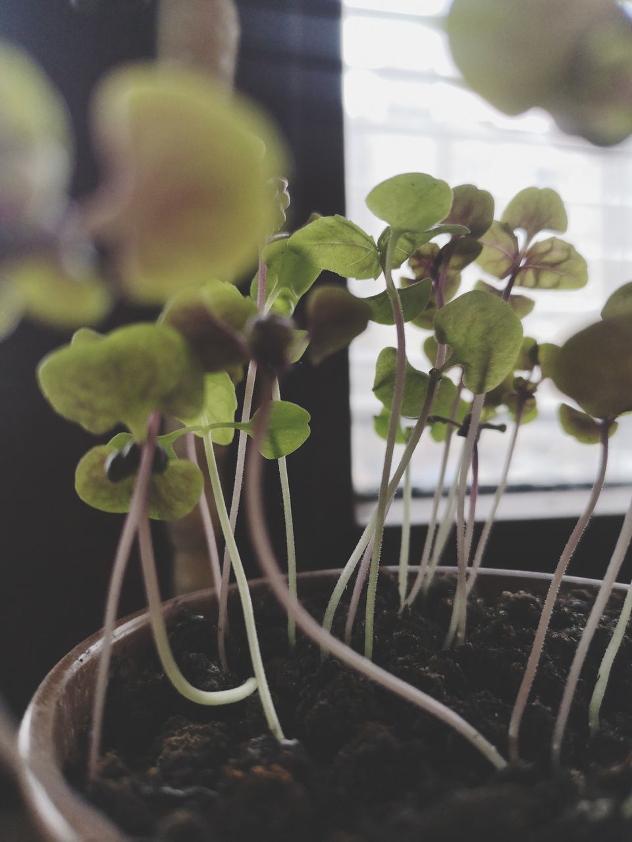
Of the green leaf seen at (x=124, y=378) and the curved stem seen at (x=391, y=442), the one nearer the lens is the green leaf.
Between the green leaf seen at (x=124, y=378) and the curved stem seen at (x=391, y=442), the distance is 0.033m.
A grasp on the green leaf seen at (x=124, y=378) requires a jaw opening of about 0.009m.
